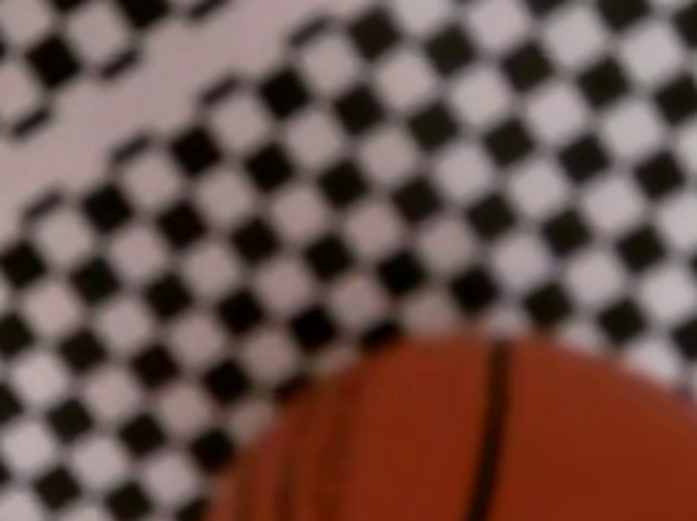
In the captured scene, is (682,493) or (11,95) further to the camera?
(11,95)

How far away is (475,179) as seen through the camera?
110 millimetres

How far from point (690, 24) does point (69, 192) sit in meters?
0.07

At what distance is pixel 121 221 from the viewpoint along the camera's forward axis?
0.358ft

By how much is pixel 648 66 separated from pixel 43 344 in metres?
0.08

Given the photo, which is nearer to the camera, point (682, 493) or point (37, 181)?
point (682, 493)

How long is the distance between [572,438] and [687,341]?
51 mm

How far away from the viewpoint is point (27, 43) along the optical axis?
103 millimetres

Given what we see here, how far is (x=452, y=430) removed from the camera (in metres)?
0.07

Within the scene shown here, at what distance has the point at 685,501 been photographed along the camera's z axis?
0.07 meters

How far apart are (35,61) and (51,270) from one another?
2.5 centimetres

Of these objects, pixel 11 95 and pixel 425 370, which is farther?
pixel 11 95

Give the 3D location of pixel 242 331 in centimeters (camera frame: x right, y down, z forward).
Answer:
(-1.3, 0.9, 11.1)

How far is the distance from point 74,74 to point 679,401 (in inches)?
2.85

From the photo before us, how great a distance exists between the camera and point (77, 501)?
0.11 m

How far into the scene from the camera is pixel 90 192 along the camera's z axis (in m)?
0.11

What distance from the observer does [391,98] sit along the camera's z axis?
107 millimetres

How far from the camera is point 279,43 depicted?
0.344ft

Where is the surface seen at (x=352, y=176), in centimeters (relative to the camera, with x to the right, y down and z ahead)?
(0.0, -1.0, 10.8)

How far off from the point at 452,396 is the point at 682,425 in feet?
0.06

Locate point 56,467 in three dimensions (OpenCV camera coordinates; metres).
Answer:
(-0.037, 0.026, 0.115)
